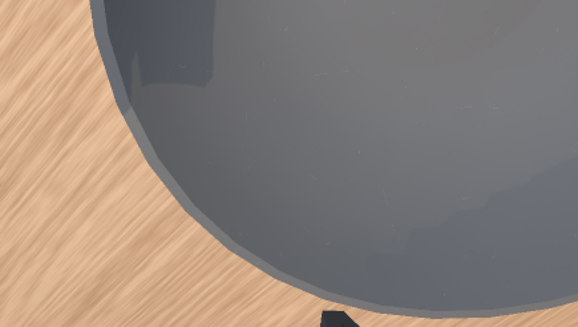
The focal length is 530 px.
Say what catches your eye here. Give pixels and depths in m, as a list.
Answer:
- bowl (444, 55): 0.185 m

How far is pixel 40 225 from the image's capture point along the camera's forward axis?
201mm

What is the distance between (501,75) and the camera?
18.9 centimetres

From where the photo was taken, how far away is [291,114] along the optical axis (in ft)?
0.567

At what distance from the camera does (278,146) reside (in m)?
0.168

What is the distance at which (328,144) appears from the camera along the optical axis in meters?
0.178

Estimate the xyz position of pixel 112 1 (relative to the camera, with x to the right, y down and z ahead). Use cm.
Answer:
(-3.8, -3.5, 11.0)

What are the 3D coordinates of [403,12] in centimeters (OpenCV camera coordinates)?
(3.6, -4.8, 17.6)

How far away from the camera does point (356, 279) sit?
0.160 m

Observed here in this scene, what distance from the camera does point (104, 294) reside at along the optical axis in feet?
0.728

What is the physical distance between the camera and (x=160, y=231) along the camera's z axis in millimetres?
210
